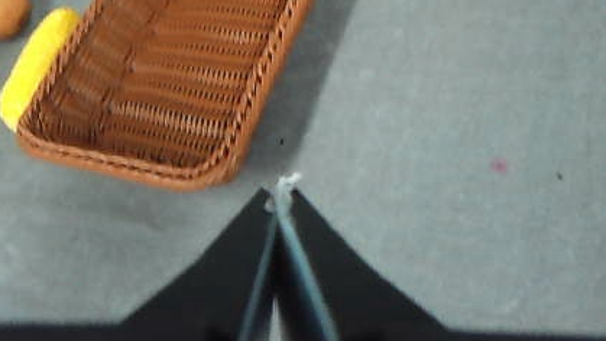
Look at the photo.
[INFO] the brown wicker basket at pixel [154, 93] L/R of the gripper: left
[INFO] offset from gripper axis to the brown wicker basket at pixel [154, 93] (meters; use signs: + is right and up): [-0.112, -0.142]
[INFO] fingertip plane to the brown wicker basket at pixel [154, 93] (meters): 0.397
